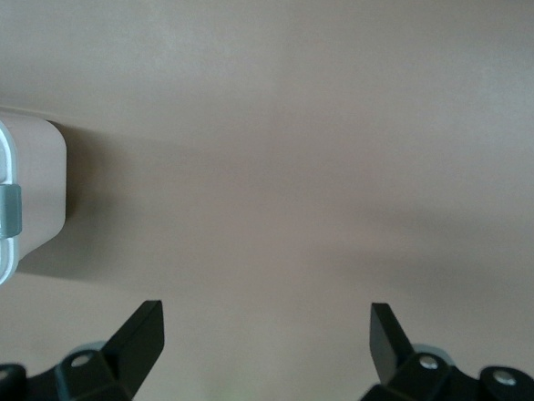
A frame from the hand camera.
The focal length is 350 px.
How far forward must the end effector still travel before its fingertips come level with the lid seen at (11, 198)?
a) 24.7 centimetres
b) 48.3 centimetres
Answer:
a)
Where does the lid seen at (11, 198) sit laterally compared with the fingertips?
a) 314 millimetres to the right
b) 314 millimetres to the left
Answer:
b)
